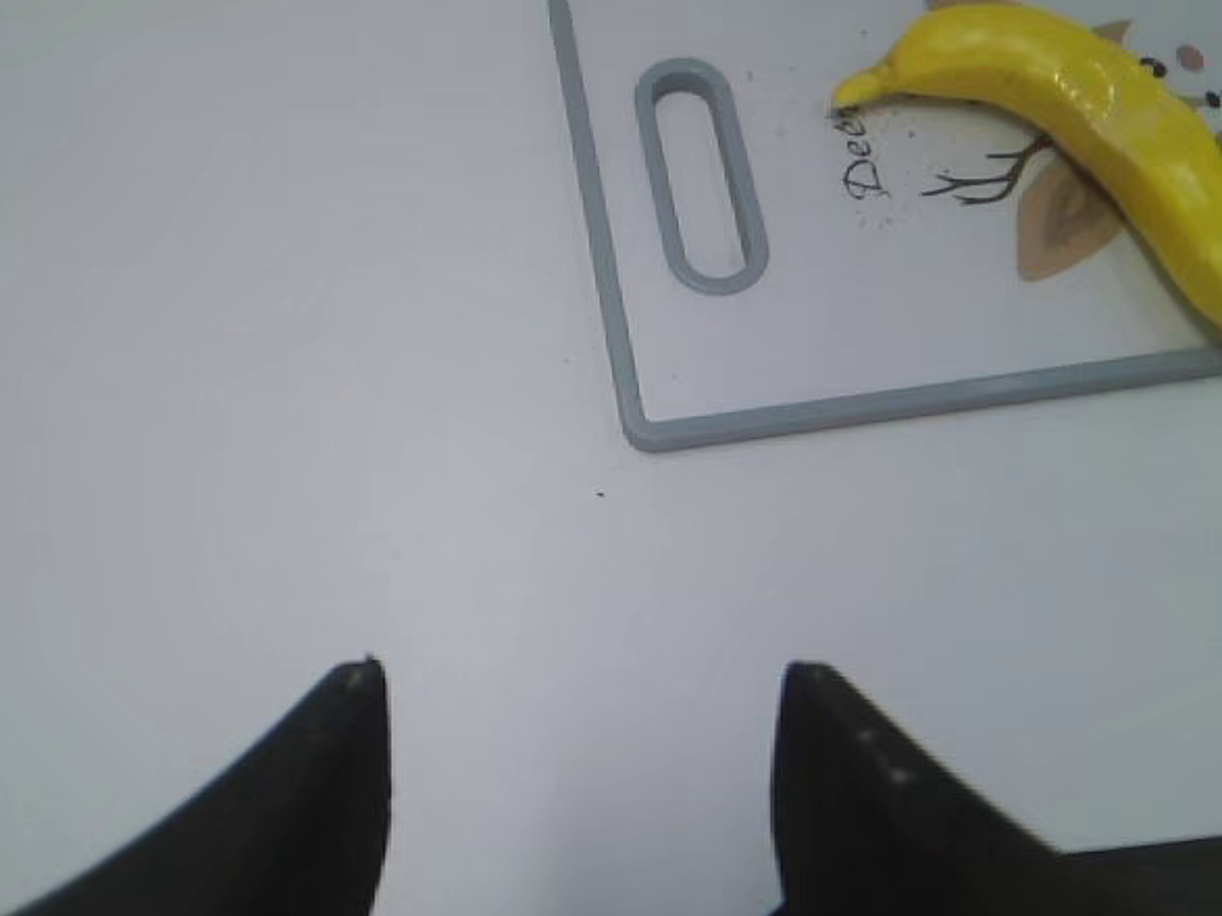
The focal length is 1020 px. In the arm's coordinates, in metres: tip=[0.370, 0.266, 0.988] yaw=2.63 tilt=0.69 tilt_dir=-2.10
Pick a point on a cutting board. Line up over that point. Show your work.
Cutting board: at (900, 259)
Going straight down, the gripper lands at: (554, 793)
Offset right in the picture ≈ 0.129 m
Offset up in the picture ≈ 0.199 m
Picture right, in the arm's axes = (cos(yaw), sin(yaw)) = (cos(2.63), sin(2.63)) = (-0.872, 0.490)
Picture up, in the arm's axes = (-sin(yaw), cos(yaw)) = (-0.490, -0.872)
Move = offset right × picture right + offset up × picture up = 0.129 × (-0.872, 0.490) + 0.199 × (-0.490, -0.872) = (-0.210, -0.110) m
Goal = tip + move = (0.370, 0.266) + (-0.210, -0.110) = (0.160, 0.156) m
Length of the move = √((-0.210)² + (-0.110)²) = 0.237 m
Lined up to begin with (within 0.02 m)? 0.237 ≥ 0.02, so no
